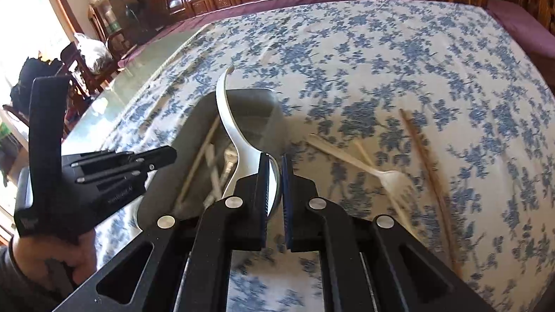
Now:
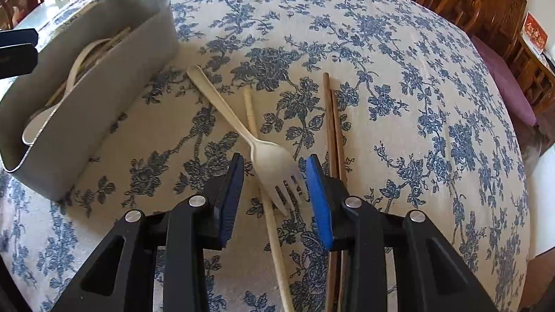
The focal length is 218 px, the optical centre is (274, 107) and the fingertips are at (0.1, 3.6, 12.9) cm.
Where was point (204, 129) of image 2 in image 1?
[340, 177]
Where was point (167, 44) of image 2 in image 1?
[283, 125]
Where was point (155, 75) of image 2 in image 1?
[282, 150]
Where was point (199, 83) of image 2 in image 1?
[321, 146]
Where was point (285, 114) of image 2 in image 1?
[387, 148]
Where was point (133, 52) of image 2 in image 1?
[270, 140]
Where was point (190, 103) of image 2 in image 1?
[322, 163]
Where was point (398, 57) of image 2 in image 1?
[441, 71]
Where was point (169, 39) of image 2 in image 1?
[281, 119]
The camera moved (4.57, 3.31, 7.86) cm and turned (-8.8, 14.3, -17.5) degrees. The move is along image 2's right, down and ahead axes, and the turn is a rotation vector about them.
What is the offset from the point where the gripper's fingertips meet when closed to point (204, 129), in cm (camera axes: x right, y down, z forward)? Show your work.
Match in image 1: (340, 177)
Lens distortion: too large to triangulate
Estimated depth: about 15.1 cm
Right of the camera: about -5.1 cm
Down from the camera: about 1.6 cm
From the fingertips = (right, down, depth) - fingertips = (-5.1, 1.6, 15.1) - (0.1, 3.6, 12.9) = (-5.2, -2.0, 2.2) cm
Between the fingers? no
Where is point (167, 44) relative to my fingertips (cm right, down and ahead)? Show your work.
Match in image 1: (283, 125)
Lens distortion: too large to triangulate
Estimated depth: about 17.8 cm
Right of the camera: about -9.9 cm
Down from the camera: about -5.8 cm
From the fingertips = (right, down, depth) - fingertips = (-9.9, -5.8, 17.8) - (0.1, 3.6, 12.9) = (-10.0, -9.4, 4.9) cm
Between the fingers? no
